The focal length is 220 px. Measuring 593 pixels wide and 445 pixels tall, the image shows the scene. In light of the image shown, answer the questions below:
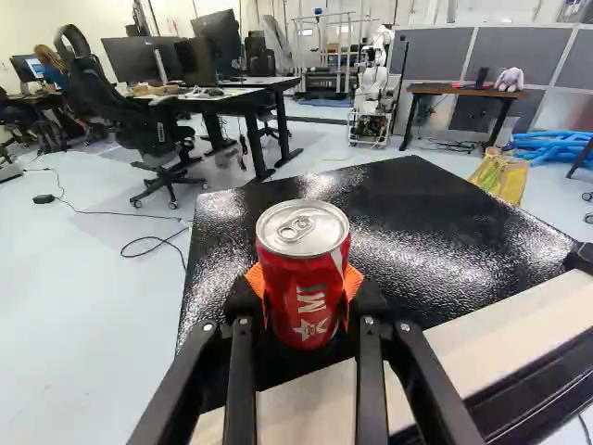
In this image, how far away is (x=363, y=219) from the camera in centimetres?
32.3

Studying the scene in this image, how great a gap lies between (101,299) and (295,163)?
2036 millimetres

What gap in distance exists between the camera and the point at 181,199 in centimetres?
199.6

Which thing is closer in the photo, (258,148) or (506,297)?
(506,297)

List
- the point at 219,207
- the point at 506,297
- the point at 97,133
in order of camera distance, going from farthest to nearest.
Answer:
the point at 97,133
the point at 219,207
the point at 506,297

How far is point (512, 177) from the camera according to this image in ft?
5.27

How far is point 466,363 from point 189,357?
0.20 metres

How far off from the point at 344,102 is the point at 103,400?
5796 millimetres

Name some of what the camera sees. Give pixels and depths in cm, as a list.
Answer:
- office chair [148, 124]: 150.2 cm
- dark table [463, 90]: 218.8 cm
- plush toy [510, 79]: 201.2 cm
- star-shaped emblem [310, 329]: 15.4 cm
- red can [305, 277]: 12.1 cm
- pale strip [499, 338]: 18.1 cm

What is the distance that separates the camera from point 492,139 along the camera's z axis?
245.6cm

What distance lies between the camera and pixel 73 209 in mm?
1959

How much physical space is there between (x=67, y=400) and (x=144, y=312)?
400 mm

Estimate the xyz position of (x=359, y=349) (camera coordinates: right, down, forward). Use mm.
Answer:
(27, 59, 111)

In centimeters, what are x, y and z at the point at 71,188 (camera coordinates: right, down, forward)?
(-247.4, -44.6, 228.9)

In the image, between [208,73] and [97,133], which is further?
[97,133]

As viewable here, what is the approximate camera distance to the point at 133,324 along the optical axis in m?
1.06

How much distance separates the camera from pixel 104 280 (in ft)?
4.22

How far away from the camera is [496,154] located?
1.83 metres
